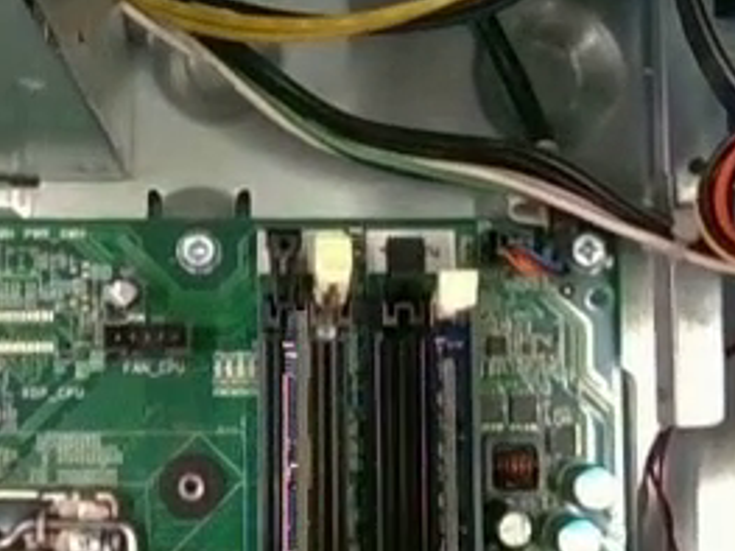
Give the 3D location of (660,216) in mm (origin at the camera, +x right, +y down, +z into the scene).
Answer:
(52, -10, 205)

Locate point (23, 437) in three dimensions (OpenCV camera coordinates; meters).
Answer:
(-0.063, 0.030, 0.198)

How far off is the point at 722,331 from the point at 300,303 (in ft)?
0.27

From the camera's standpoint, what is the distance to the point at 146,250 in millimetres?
204

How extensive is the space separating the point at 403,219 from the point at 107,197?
57mm

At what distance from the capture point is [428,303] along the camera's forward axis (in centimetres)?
19.6

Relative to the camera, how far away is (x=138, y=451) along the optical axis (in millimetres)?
200

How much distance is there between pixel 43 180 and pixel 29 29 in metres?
0.10

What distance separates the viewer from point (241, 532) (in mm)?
201

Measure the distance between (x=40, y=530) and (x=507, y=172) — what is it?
0.351ft

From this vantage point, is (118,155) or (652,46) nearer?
(118,155)

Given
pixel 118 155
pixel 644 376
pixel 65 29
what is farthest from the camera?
pixel 644 376

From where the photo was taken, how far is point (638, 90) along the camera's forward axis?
0.746 ft

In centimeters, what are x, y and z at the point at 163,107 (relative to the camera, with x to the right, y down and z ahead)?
(-4.0, -3.3, 21.6)

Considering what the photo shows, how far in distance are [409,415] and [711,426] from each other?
0.225 ft

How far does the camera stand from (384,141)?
207 millimetres

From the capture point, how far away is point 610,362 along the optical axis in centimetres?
21.4

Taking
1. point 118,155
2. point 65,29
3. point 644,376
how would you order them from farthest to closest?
point 644,376, point 118,155, point 65,29

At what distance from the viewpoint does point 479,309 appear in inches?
8.32

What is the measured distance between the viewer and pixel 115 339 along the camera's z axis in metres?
0.20

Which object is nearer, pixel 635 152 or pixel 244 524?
pixel 244 524

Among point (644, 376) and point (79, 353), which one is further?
point (644, 376)

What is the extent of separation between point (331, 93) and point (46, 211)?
0.198ft
